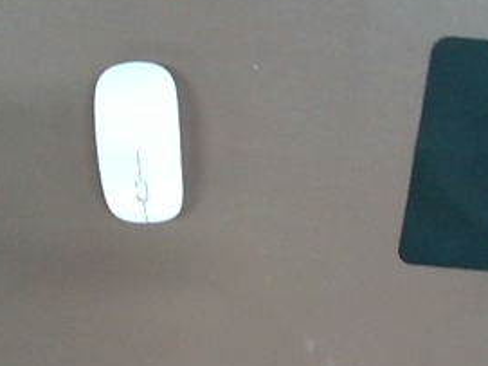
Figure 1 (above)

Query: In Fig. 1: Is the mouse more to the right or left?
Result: Left
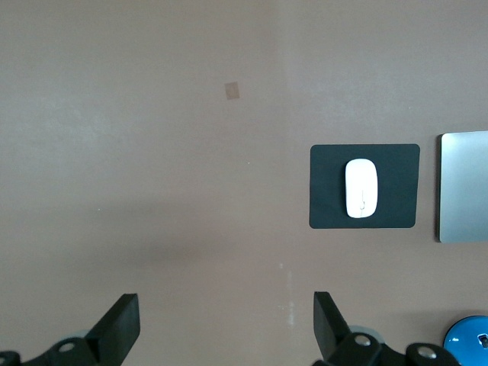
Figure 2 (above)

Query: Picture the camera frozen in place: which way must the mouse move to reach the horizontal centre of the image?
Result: Left
